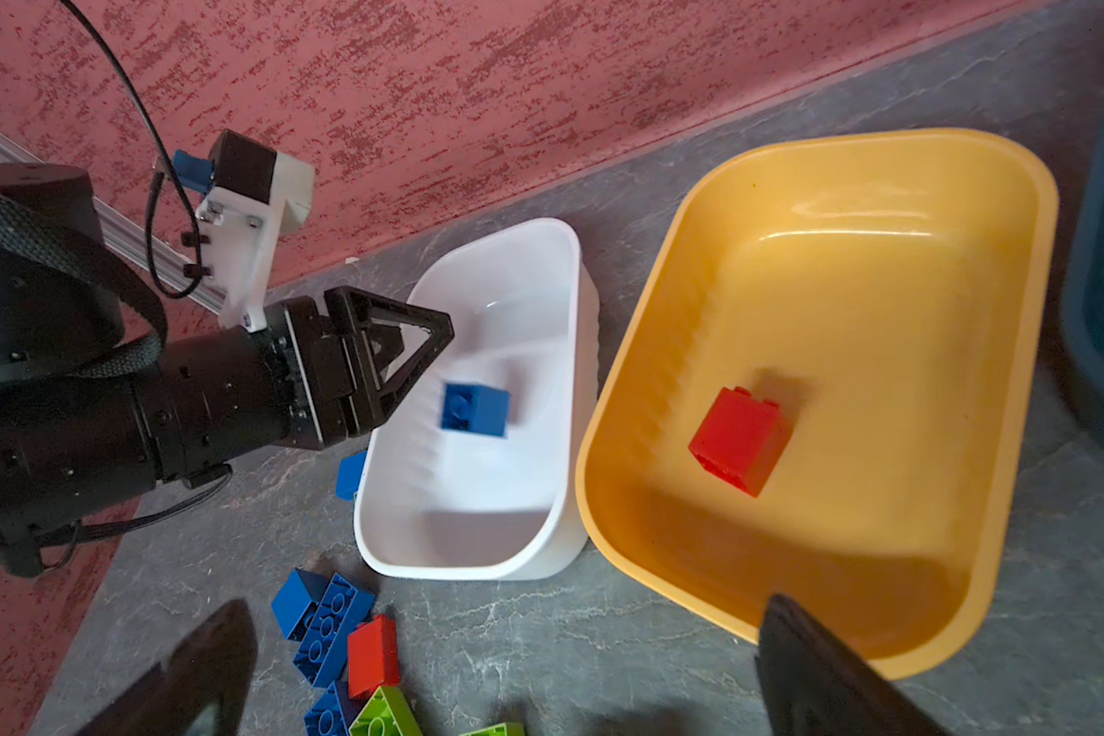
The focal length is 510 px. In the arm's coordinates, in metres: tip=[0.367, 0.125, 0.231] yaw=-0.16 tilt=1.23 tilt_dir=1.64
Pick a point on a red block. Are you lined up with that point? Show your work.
Red block: pixel (743, 436)
Where the gripper would land if lowered straight down: (757, 726)
Error right in the picture ≈ 0.037 m (measured parallel to the ground, though from here the point appears left of the landing spot)
Error up in the picture ≈ 0.110 m
Picture right, in the arm's axes = (cos(yaw), sin(yaw)) = (cos(-0.16), sin(-0.16)) = (0.987, -0.159)
Picture up, in the arm's axes = (-sin(yaw), cos(yaw)) = (0.159, 0.987)
Move = error right × picture right + error up × picture up = 0.037 × (0.987, -0.159) + 0.110 × (0.159, 0.987) = (0.054, 0.103) m
Target = tip + move = (0.367, 0.125) + (0.054, 0.103) = (0.421, 0.228) m
Distance to move = √(0.054² + 0.103²) = 0.116 m
Lined up (within 0.02 m)? 0.116 ≥ 0.02, so no
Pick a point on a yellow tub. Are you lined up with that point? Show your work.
Yellow tub: pixel (849, 278)
Where the gripper would land if lowered straight down: (757, 726)
Error right in the picture ≈ 0.118 m
Error up in the picture ≈ 0.196 m
Picture right, in the arm's axes = (cos(yaw), sin(yaw)) = (cos(-0.16), sin(-0.16)) = (0.987, -0.159)
Picture up, in the arm's axes = (-sin(yaw), cos(yaw)) = (0.159, 0.987)
Move = error right × picture right + error up × picture up = 0.118 × (0.987, -0.159) + 0.196 × (0.159, 0.987) = (0.148, 0.175) m
Target = tip + move = (0.367, 0.125) + (0.148, 0.175) = (0.515, 0.300) m
Distance to move = √(0.148² + 0.175²) = 0.229 m
Lined up (within 0.02 m)? 0.229 ≥ 0.02, so no
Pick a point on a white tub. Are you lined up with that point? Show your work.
White tub: pixel (464, 506)
Where the gripper would land if lowered straight down: (757, 726)
Error right in the picture ≈ -0.164 m
Error up in the picture ≈ 0.135 m
Picture right, in the arm's axes = (cos(yaw), sin(yaw)) = (cos(-0.16), sin(-0.16)) = (0.987, -0.159)
Picture up, in the arm's axes = (-sin(yaw), cos(yaw)) = (0.159, 0.987)
Move = error right × picture right + error up × picture up = -0.164 × (0.987, -0.159) + 0.135 × (0.159, 0.987) = (-0.140, 0.159) m
Target = tip + move = (0.367, 0.125) + (-0.140, 0.159) = (0.227, 0.284) m
Distance to move = √((-0.140)² + 0.159²) = 0.212 m
Lined up (within 0.02 m)? 0.212 ≥ 0.02, so no
